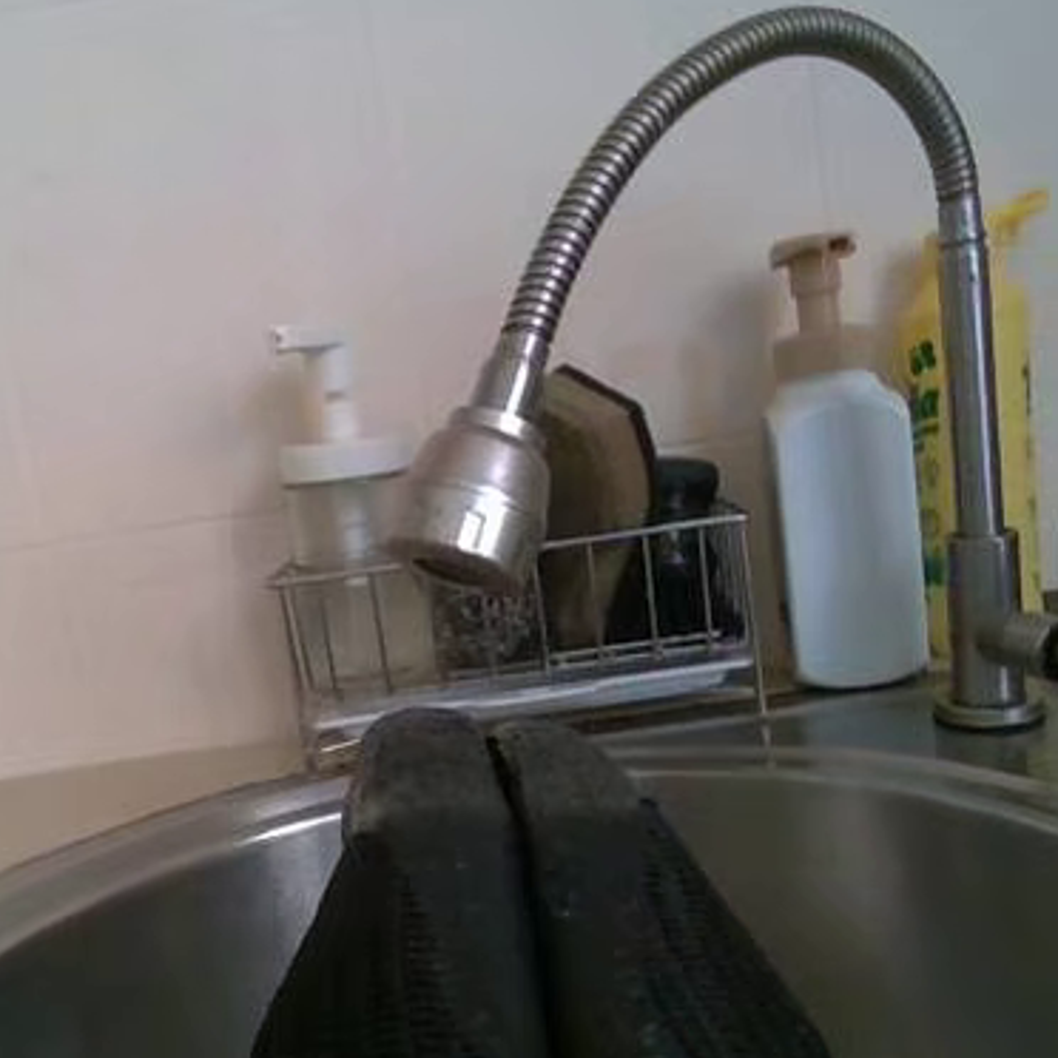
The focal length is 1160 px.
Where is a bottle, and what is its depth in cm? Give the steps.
Pixel: (843, 459)
Endpoints: (817, 234), (866, 686)
Size in the image = √((866 − 817)² + (686 − 234)²) = 455 px
Physical size ≈ 18.5 cm
Distance from the camera = focal length × physical size / size in the image = 1160 × 18.5 / 455 = 47.2 cm
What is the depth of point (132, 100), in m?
0.517
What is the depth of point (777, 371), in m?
0.495
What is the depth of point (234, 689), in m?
0.565
